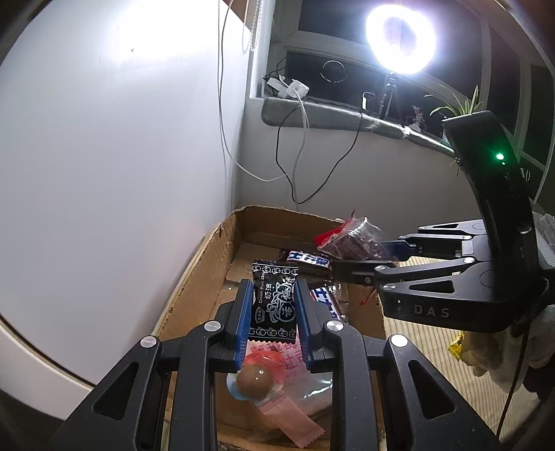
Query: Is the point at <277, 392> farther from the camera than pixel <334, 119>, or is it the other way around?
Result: Pixel <334, 119>
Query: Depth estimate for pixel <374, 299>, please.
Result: 0.185 metres
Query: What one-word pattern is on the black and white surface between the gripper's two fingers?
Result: Checkered
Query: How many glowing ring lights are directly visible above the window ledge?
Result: One ring light
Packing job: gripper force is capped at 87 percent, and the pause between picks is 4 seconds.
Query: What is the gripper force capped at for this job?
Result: The gripper force is capped at 87 percent.
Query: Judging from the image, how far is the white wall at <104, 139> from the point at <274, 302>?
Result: 0.165 metres
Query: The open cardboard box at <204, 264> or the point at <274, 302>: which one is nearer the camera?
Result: The point at <274, 302>
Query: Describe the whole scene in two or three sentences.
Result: A black gripper is over an open cardboard box holding several packaged items, set beside a white panel. Another black device is on the right, by a wooden surface. Behind them are a window, a glowing ring light, some cables and a green plant.
